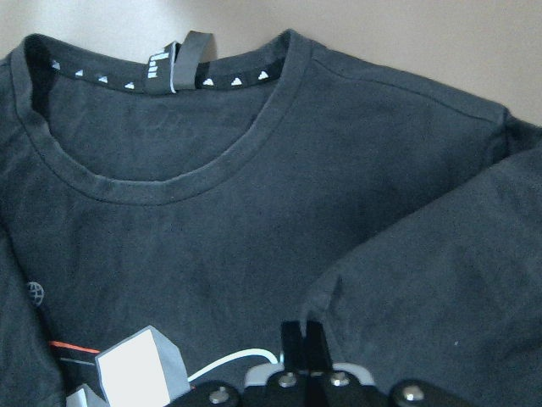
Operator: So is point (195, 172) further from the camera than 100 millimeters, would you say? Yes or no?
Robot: Yes.
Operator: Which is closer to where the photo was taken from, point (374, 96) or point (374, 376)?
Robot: Point (374, 376) is closest.
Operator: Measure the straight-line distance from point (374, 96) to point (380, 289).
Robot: roughly 131 millimeters
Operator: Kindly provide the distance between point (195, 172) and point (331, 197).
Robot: Around 94 millimeters, point to point.
